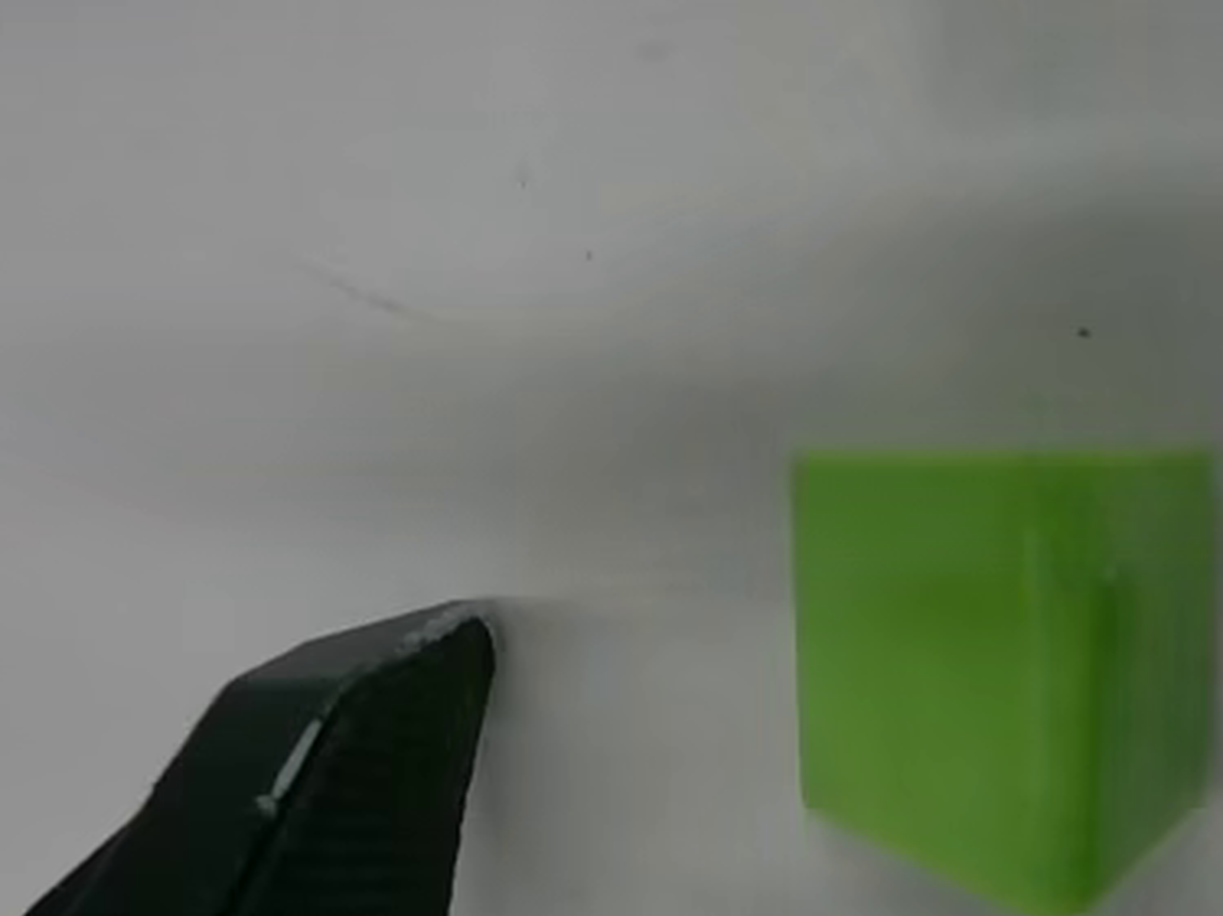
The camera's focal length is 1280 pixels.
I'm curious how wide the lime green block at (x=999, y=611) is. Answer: ~3cm
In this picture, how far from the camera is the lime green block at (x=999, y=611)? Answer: ~8cm
